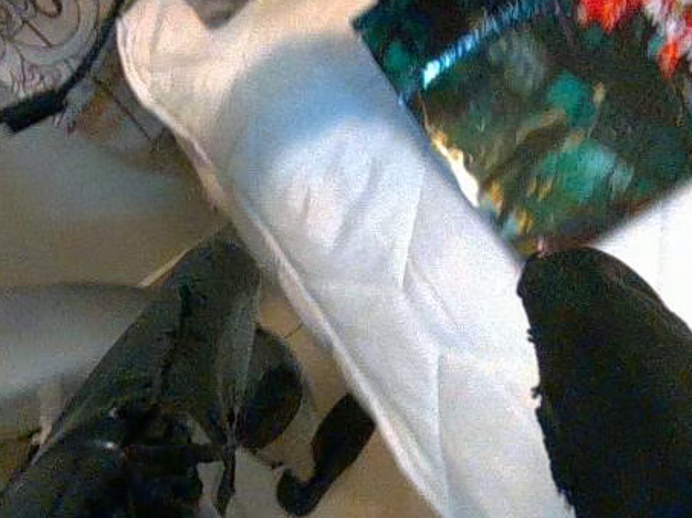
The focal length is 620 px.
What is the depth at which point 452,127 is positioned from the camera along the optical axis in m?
0.264

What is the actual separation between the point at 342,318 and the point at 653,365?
0.830 ft

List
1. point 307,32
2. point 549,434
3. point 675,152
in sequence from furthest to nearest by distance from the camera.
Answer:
point 307,32
point 675,152
point 549,434

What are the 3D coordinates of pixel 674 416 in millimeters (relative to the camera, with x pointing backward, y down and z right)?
(-65, 16, 34)

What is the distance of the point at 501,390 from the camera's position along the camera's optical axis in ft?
0.837

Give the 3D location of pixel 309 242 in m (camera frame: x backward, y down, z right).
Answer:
(-0.332, -0.009, -0.020)

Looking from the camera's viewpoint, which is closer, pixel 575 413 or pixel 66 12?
pixel 575 413

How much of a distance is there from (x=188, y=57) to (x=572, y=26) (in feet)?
0.872

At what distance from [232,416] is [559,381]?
0.045 meters

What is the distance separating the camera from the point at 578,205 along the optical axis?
0.824ft

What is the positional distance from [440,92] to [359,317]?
116 mm

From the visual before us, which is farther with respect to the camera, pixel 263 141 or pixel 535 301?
pixel 263 141

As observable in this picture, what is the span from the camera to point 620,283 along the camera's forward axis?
0.084 metres

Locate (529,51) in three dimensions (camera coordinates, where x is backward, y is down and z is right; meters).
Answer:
(-0.254, -0.088, 0.078)

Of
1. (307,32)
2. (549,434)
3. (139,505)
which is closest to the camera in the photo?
(139,505)

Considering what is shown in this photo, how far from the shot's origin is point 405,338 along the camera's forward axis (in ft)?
0.944

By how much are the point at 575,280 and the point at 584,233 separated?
0.176 metres

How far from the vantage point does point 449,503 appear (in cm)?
28.5

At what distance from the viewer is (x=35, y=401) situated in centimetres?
33.7

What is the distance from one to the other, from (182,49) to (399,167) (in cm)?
20.8

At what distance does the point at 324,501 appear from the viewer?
85.8 cm

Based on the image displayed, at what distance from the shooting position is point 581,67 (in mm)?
250

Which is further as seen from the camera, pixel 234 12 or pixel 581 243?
pixel 234 12
